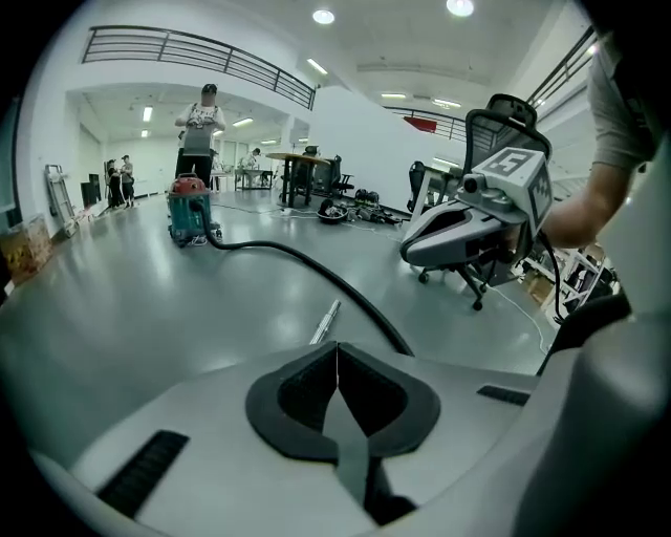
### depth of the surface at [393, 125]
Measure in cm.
326 centimeters

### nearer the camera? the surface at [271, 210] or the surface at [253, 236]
the surface at [253, 236]

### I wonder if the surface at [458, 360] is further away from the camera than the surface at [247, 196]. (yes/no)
no

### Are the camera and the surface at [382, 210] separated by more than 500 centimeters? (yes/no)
no

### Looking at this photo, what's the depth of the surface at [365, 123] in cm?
349 centimeters

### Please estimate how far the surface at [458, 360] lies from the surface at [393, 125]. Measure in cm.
506 centimeters

